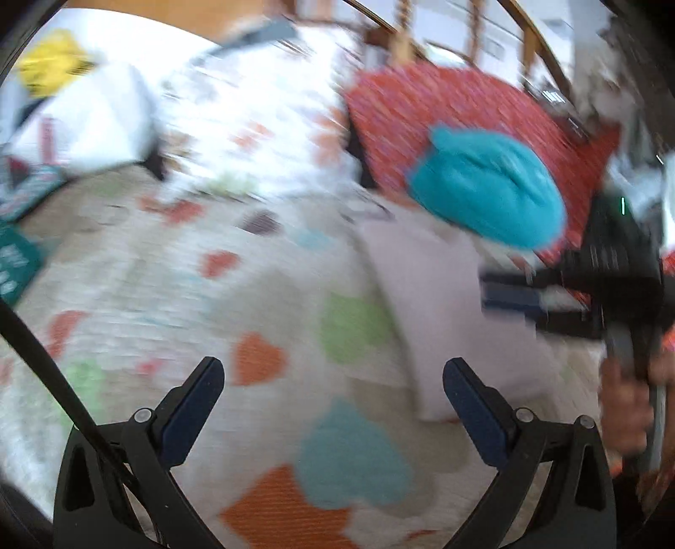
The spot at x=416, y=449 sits 0.173 metres from the camera.
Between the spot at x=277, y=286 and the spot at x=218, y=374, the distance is 0.214 metres.
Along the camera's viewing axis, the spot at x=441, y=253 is 0.392 metres out.
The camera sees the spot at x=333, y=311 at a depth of 0.287 metres.
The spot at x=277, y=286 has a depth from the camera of 0.314 metres.
